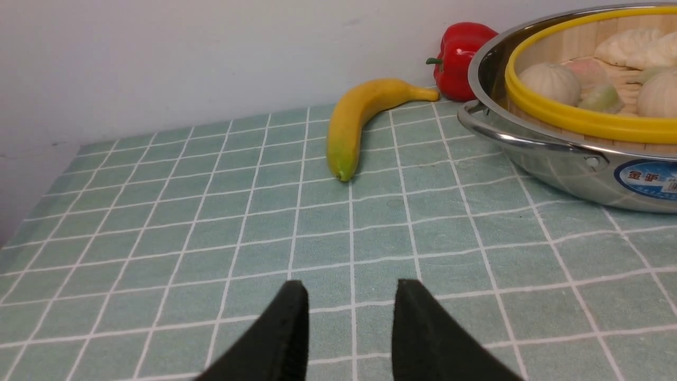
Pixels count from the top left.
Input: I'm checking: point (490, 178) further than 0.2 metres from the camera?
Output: yes
